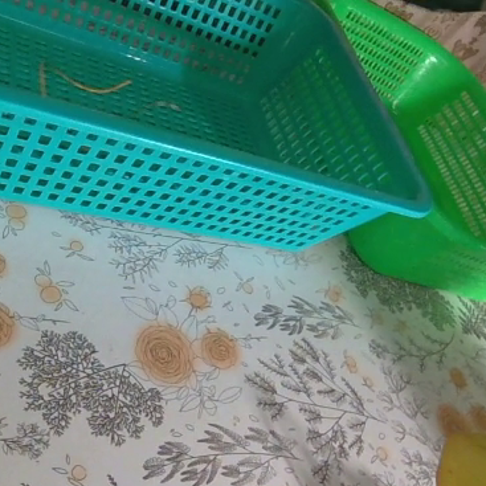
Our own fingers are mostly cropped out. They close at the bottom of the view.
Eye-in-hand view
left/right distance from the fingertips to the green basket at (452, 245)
right: 22.1cm
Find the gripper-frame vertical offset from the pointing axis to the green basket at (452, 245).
down: 8.4cm
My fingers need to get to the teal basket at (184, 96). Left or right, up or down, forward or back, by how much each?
right: 1.0cm; up: 1.3cm; forward: 43.8cm
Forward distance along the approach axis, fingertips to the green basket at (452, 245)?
~30.8cm
